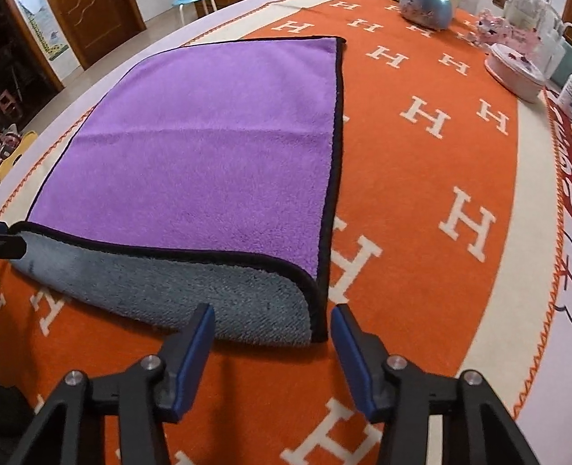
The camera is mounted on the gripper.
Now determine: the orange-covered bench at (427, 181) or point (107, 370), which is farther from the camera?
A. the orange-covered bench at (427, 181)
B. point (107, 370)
A
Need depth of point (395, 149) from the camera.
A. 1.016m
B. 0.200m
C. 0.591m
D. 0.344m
B
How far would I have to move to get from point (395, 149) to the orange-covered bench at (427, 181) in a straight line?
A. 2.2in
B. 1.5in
B
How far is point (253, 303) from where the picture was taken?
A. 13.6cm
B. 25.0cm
A
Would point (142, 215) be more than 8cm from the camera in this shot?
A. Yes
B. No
A
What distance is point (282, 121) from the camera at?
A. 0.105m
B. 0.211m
B
